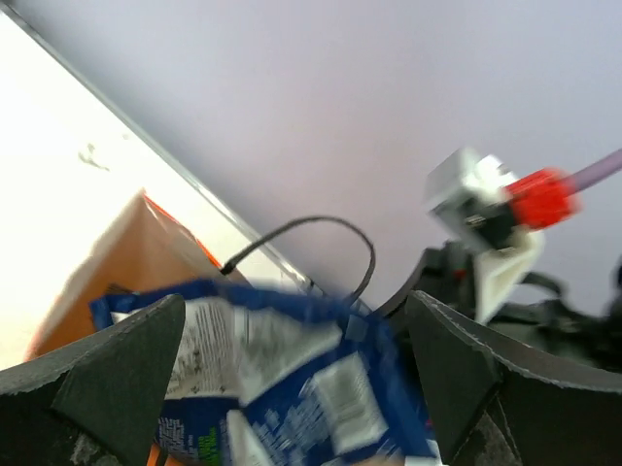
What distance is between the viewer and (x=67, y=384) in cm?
7.5

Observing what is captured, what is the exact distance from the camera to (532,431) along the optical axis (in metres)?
0.066

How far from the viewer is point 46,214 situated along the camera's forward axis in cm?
44.6

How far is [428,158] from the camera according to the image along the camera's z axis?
518 millimetres

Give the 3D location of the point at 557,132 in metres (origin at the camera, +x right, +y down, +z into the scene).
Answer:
(0.285, -0.123, 0.445)

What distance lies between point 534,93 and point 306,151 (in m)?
0.305

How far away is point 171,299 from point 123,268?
0.425ft

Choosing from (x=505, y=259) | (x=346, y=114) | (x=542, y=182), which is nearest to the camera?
(x=542, y=182)

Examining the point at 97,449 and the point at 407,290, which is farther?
the point at 407,290

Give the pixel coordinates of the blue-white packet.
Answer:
[292,379]

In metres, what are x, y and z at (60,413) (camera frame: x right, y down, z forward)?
(-0.050, 0.035, 0.073)

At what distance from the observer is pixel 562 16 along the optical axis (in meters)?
0.387

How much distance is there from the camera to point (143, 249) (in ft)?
0.814

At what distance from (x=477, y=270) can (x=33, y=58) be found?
667 mm

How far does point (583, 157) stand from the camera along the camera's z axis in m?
0.449

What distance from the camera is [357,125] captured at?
530 mm

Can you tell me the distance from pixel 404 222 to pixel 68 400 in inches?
21.58

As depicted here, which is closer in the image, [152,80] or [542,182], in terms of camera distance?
[542,182]
